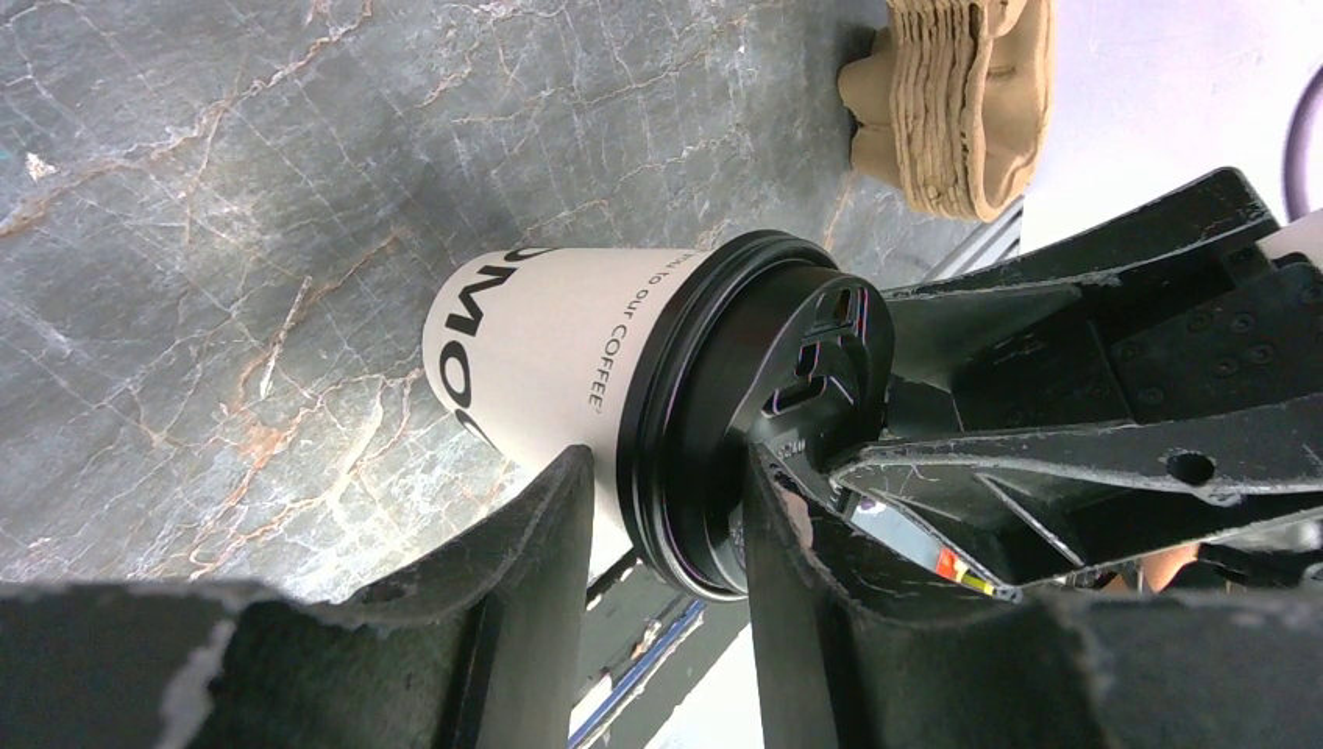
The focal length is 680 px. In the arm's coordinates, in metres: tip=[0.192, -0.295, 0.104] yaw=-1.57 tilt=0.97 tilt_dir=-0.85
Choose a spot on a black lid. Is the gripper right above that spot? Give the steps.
Black lid: at (780, 375)
Spot straight below the gripper: (663, 460)
Error right in the picture ~ 0.016 m
Error up in the picture ~ 0.020 m
Picture right, in the arm's axes = (cos(yaw), sin(yaw)) = (cos(-1.57), sin(-1.57)) = (0.001, -1.000)
Picture up, in the arm's axes = (-sin(yaw), cos(yaw)) = (1.000, 0.001)
Move = error right * picture right + error up * picture up = 0.016 * (0.001, -1.000) + 0.020 * (1.000, 0.001) = (0.020, -0.016) m
Goal = tip + move = (0.192, -0.295) + (0.020, -0.016) = (0.212, -0.311) m
Length of the move = sqrt(0.020**2 + (-0.016)**2) = 0.026 m
Lined up (within 0.02 m)? 0.026 >= 0.02, so no
